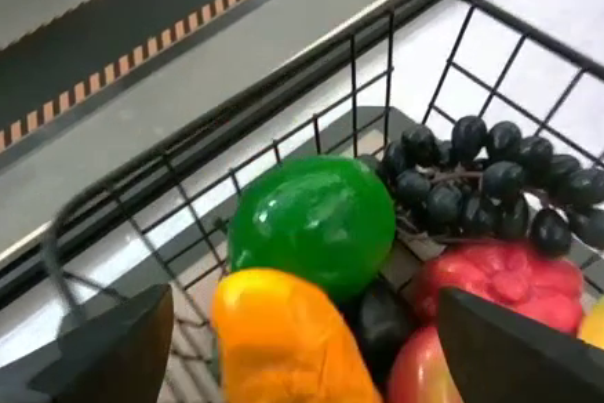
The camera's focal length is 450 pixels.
How big is the small dark fruit at column 552, row 233 along its longest side in cm?
=> 2.2
How far away from the viewer does the small dark fruit at column 552, row 233 sit in cm?
=> 20.1
